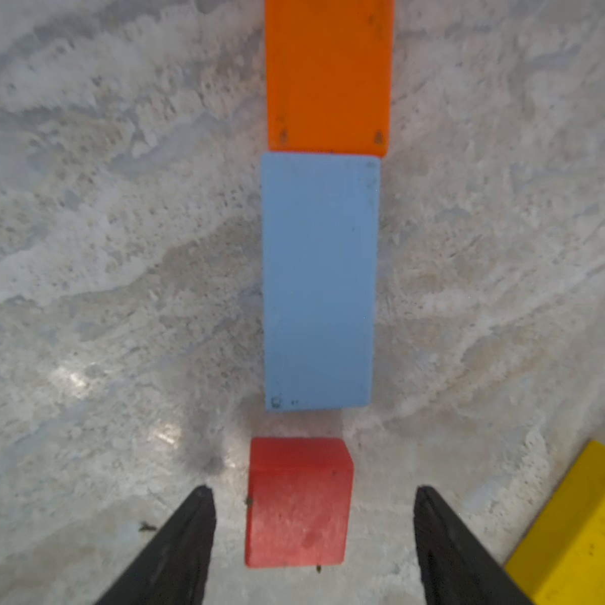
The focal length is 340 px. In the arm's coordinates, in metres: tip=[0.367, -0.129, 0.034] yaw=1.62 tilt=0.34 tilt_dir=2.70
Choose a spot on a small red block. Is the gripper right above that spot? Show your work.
Small red block: pixel (299, 523)
Where the gripper would land: (316, 497)
Offset right in the picture ≈ -0.005 m
Offset up in the picture ≈ -0.008 m
Picture right, in the arm's axes = (cos(yaw), sin(yaw)) = (cos(1.62), sin(1.62)) = (-0.049, 0.999)
Picture up, in the arm's axes = (-sin(yaw), cos(yaw)) = (-0.999, -0.049)
Move = offset right × picture right + offset up × picture up = -0.005 × (-0.049, 0.999) + (-0.008) × (-0.999, -0.049) = (0.008, -0.005) m
New position = tip + move = (0.367, -0.129) + (0.008, -0.005) = (0.375, -0.134) m
Distance to move = √(0.008² + (-0.005)²) = 0.009 m
Lined up (within 0.02 m)? 0.009 < 0.02, so yes
